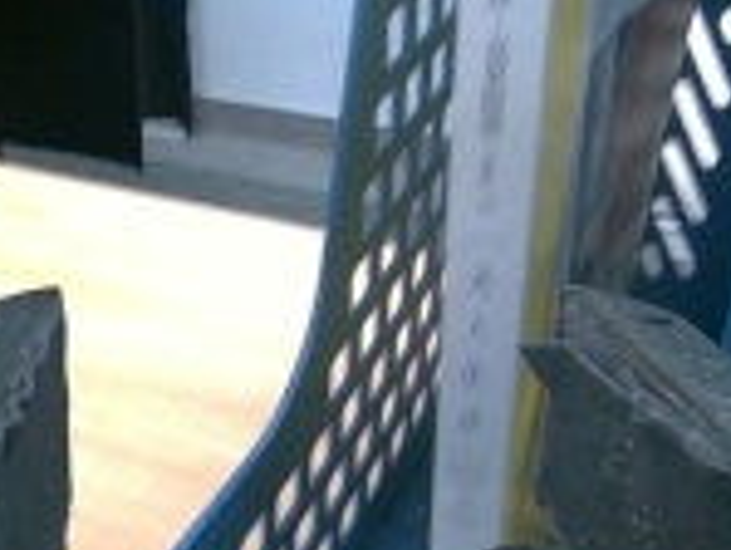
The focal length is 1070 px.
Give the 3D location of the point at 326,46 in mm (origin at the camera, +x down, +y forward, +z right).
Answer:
(-414, 1957, -78)

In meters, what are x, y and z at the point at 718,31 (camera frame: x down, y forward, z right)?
(-0.067, 0.314, 0.096)

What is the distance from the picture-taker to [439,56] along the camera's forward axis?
274 mm

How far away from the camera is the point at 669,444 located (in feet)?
0.273

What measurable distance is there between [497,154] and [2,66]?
5.199ft

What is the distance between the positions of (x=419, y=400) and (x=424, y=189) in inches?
2.85

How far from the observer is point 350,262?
243mm

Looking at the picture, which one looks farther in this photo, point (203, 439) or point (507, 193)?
point (203, 439)

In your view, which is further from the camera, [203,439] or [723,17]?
[203,439]

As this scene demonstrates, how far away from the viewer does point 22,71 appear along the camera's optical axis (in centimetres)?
161.3

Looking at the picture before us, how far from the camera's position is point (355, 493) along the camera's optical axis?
285 millimetres

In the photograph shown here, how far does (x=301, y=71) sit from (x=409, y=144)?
1.776m

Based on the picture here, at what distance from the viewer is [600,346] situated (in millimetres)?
98

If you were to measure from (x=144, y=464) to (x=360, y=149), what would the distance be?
0.162 metres

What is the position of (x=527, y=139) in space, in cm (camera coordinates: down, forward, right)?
(-2.3, 18.5, 2.6)

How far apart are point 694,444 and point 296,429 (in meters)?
0.157

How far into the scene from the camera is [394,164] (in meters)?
0.260

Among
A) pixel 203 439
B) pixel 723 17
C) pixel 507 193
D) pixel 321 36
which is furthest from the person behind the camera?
pixel 321 36

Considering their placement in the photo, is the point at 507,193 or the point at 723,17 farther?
the point at 723,17

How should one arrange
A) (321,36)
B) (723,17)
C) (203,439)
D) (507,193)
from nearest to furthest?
(507,193) < (723,17) < (203,439) < (321,36)

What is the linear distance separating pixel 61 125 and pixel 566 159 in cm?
154.1

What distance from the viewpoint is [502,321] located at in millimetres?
202

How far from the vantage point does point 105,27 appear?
1.529m
